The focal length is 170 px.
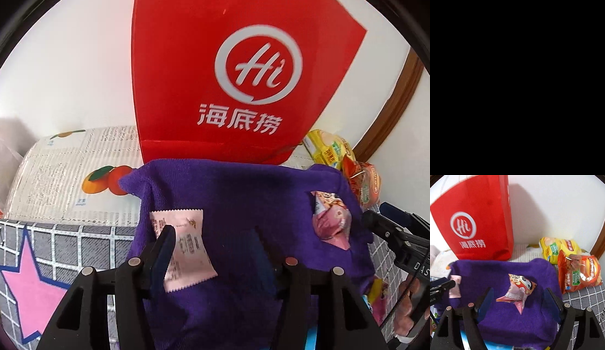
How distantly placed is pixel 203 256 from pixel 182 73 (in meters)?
0.167

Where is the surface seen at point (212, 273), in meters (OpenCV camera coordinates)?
(-0.002, 0.097, 0.146)

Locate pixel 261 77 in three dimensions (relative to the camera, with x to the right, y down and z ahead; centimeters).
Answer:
(4.3, -9.1, 13.3)

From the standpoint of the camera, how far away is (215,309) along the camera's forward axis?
125 mm

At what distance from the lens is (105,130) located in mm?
244

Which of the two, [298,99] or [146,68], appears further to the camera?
[298,99]

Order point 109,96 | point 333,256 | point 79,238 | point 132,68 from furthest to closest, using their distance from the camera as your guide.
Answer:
point 109,96 > point 333,256 > point 79,238 > point 132,68

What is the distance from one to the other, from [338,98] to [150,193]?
437 mm

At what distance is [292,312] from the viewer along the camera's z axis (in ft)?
0.137

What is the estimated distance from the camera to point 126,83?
0.205m

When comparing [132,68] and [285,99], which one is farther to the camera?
[285,99]

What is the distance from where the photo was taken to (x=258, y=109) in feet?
0.539

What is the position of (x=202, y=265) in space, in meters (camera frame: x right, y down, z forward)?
(-0.012, 0.085, 0.143)

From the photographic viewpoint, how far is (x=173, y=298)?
119 mm

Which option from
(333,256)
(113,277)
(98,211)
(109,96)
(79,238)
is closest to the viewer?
(113,277)

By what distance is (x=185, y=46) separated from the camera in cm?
10.2

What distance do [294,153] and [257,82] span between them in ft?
0.746

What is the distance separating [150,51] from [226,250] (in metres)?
0.202

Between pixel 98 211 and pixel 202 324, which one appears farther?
pixel 98 211

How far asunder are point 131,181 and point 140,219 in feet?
0.152

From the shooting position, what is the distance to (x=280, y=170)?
22.0cm

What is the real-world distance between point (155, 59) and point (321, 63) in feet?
0.514

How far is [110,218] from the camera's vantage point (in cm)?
16.2
